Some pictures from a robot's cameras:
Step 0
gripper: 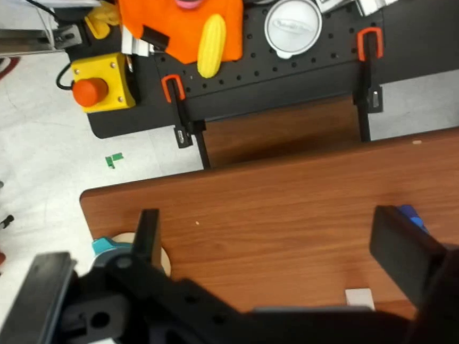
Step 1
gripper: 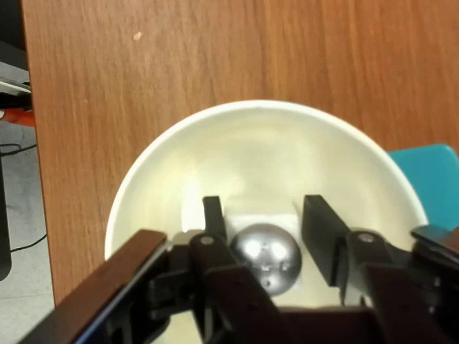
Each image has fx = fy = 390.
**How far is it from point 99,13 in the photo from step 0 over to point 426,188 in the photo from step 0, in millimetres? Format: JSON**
{"estimate_mm": 512}

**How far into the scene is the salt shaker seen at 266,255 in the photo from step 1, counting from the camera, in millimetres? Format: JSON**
{"estimate_mm": 142}

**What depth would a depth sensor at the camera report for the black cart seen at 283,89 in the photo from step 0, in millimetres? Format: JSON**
{"estimate_mm": 569}

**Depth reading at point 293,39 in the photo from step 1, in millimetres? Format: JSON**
{"estimate_mm": 216}

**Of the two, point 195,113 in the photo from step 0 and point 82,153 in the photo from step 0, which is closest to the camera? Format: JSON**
{"estimate": "point 195,113 in the photo from step 0"}

